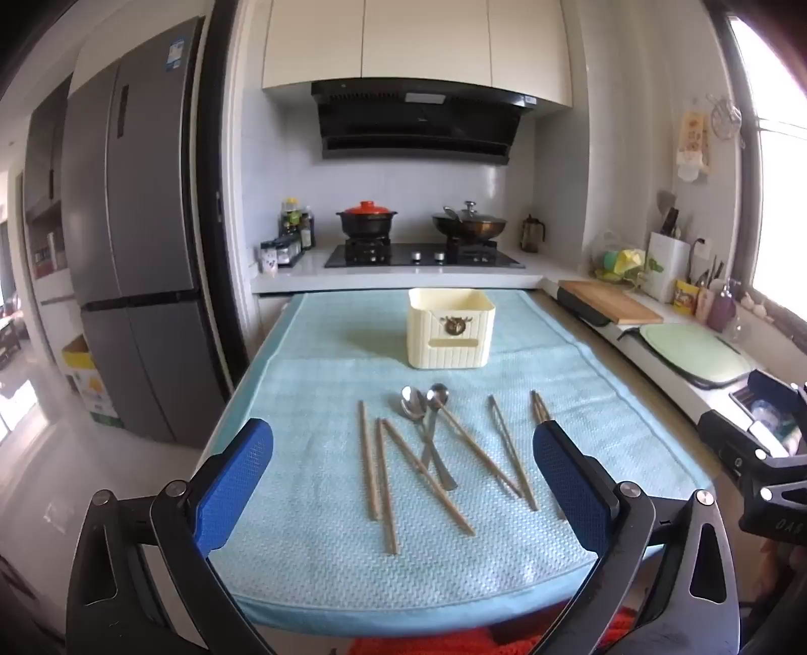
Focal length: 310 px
What's the cream utensil box seen at 449,324's width? I need it in cm. Format: JSON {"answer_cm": 16.2}
Which one is closer up, the cream utensil box seen at 449,324 or the wooden chopstick seen at 410,456? Format: JSON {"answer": "wooden chopstick"}
Which one is less deep in the scene, the red-lidded pot seen at 365,221 or the light blue towel seen at 303,563? Format: JSON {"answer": "light blue towel"}
